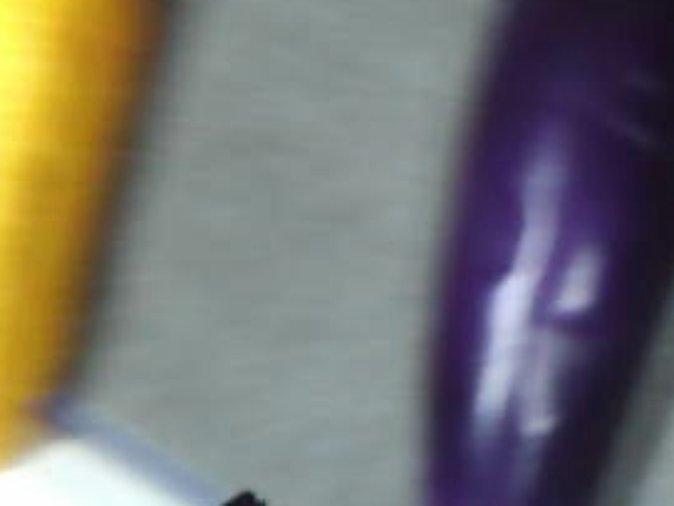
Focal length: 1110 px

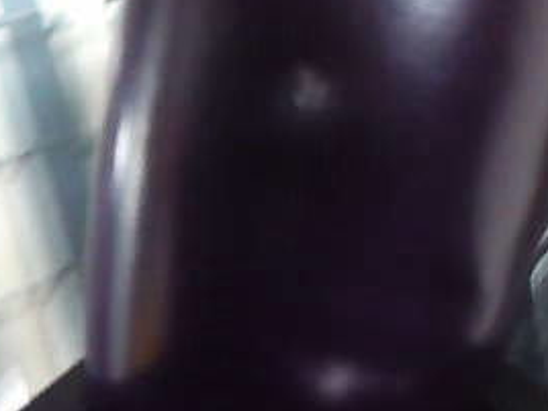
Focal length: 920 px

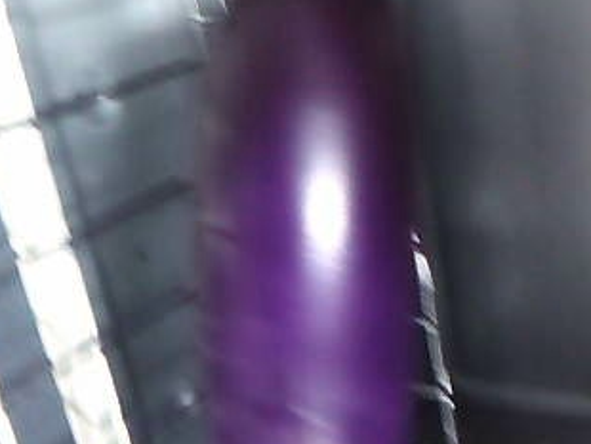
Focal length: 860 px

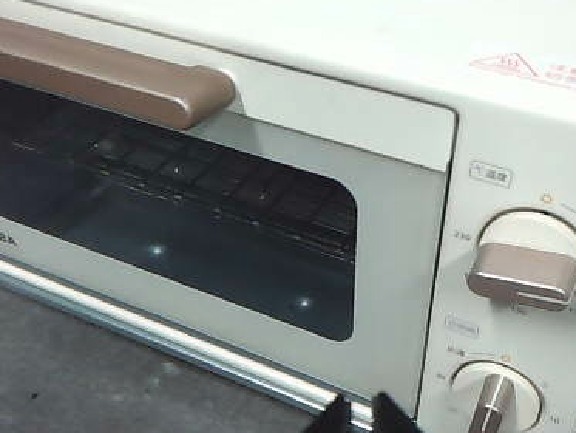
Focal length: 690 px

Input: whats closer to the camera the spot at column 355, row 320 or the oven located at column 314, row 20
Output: Pretty sure it's the oven located at column 314, row 20.
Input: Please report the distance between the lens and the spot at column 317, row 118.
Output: Approximately 23.8 cm.
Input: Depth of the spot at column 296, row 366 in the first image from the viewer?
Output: Around 26.6 cm.
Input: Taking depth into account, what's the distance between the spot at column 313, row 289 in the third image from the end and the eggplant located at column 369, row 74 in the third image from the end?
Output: Somewhere around 2.0 cm.
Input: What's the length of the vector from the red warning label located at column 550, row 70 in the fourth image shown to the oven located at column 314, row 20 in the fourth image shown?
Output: I'd say 8.2 cm.
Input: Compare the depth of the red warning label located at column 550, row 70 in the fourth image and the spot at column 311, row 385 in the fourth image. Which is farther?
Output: The spot at column 311, row 385 in the fourth image lies farther out.
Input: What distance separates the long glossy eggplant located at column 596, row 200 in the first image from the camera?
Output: Roughly 19.4 cm from the viewpoint.
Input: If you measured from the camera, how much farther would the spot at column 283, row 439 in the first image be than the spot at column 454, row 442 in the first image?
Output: About 5.8 cm.
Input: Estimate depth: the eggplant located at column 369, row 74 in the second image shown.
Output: 7.7 cm or so.
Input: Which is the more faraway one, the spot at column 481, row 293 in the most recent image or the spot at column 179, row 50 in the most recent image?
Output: The more distant is the spot at column 179, row 50 in the most recent image.
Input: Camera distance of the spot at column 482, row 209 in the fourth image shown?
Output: The spot at column 482, row 209 in the fourth image shown sits about 22.3 cm away.
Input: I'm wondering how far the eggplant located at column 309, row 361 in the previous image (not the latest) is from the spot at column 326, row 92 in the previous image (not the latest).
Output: Around 4.7 cm, point to point.
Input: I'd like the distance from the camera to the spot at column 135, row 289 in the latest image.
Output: Its depth is about 36.3 cm.
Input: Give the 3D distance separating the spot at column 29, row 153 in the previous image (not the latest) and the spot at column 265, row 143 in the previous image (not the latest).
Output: Around 8.3 cm, point to point.
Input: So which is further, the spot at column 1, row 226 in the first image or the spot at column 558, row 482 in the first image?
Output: The spot at column 1, row 226 in the first image is farther.
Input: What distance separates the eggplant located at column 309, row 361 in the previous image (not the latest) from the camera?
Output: About 15.1 cm.
